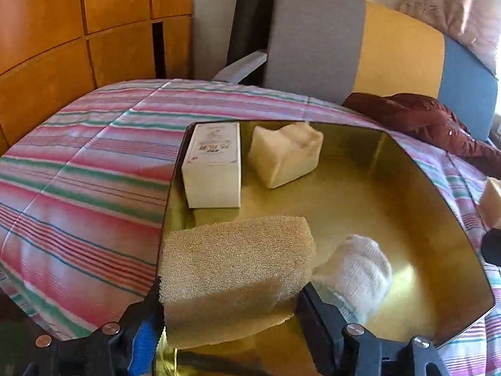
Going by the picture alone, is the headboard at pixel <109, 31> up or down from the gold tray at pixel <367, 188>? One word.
Up
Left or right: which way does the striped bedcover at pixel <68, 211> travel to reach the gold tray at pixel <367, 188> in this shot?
Right
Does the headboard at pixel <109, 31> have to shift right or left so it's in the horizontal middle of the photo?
Right
